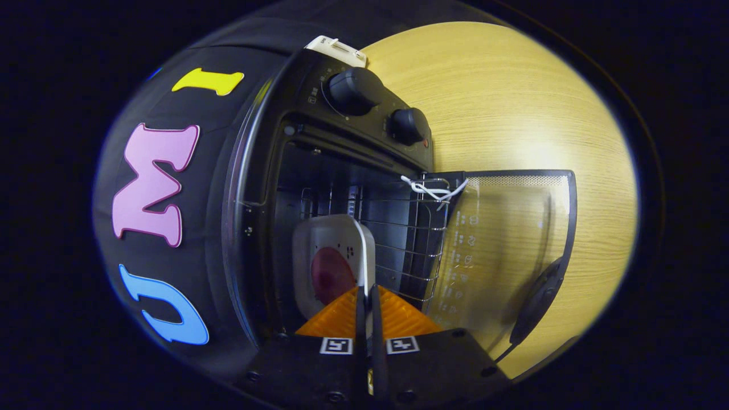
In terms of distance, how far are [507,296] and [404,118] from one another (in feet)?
0.760

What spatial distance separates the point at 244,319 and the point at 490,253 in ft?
0.730

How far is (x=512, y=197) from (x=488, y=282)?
11.1cm

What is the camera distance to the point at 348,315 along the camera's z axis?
0.098 metres

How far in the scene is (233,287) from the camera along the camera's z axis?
67 mm

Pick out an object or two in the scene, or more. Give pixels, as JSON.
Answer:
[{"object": "toaster oven", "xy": [297, 159]}, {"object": "white string", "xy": [434, 191]}, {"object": "wire rack", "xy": [398, 238]}, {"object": "white plate", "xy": [319, 250]}, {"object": "glass door", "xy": [513, 245]}]

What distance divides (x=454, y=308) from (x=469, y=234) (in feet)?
0.357

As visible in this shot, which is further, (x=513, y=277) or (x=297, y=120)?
(x=513, y=277)

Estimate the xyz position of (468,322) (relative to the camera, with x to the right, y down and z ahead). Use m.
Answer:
(0.123, 0.157, 0.169)

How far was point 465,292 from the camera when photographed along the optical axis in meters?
0.180

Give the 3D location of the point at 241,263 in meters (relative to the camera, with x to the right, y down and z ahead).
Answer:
(-0.056, 0.026, 0.065)

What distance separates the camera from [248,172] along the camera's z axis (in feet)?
0.209

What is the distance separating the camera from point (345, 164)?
125 mm

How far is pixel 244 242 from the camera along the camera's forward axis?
6.5 cm

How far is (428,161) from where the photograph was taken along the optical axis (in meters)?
0.171

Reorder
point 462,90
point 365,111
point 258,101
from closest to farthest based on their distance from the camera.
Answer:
point 258,101, point 365,111, point 462,90

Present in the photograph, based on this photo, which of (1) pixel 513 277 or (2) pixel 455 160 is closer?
(1) pixel 513 277

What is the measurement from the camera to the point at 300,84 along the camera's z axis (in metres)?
0.070
